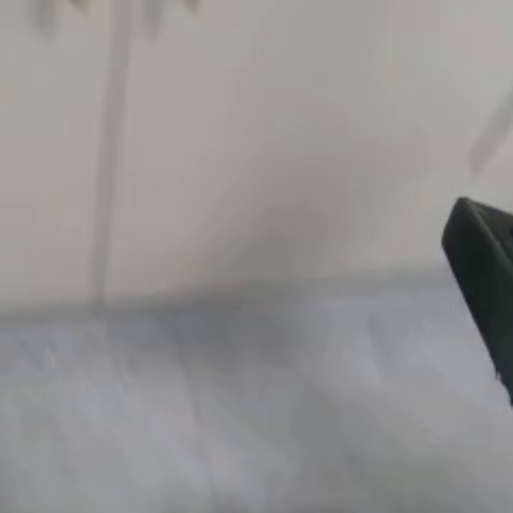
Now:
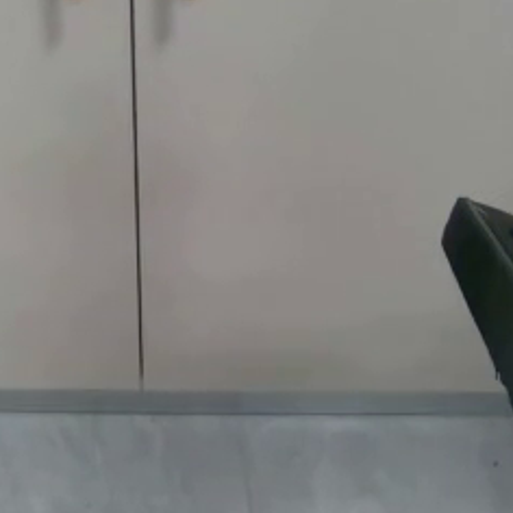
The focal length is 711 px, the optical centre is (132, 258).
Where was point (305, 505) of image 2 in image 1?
[235, 380]
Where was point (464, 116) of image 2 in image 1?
[400, 78]
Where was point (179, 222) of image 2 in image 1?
[146, 172]
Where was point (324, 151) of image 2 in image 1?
[282, 110]
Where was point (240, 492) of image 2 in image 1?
[181, 376]
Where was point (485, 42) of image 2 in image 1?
[429, 21]
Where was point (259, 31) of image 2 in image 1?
[240, 16]
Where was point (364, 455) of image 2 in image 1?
[278, 331]
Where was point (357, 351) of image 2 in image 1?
[283, 256]
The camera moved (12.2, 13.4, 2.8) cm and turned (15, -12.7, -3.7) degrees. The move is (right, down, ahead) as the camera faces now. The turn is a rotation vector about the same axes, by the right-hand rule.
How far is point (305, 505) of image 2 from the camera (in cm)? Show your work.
In image 1: (235, 380)
Lens distortion: small
Corrected for the turn = (235, 380) rotated by (-15, 12.7, 3.7) degrees = (406, 614)
Parallax in y = 614 − 505 = 109 px
Pixels from centre = 614 − 258 = 356 px
Depth = (focal length × move down − pixels from centre × move ahead) ÷ parallax = (711 × 13.4 − 356 × 2.8) ÷ 109 = (9527.4 − 996.8) ÷ 109 = 8530.6 ÷ 109 = 78.3 cm
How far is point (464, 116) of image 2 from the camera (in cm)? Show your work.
In image 1: (400, 78)
Lens distortion: small
Corrected for the turn = (400, 78) rotated by (-15, 12.7, 3.7) degrees = (595, 283)
Parallax in y = 283 − 116 = 167 px
Pixels from centre = 283 − 258 = 25 px
Depth = (focal length × move down − pixels from centre × move ahead) ÷ parallax = (711 × 13.4 − 25 × 2.8) ÷ 167 = (9527.4 − 70) ÷ 167 = 9457.4 ÷ 167 = 56.6 cm
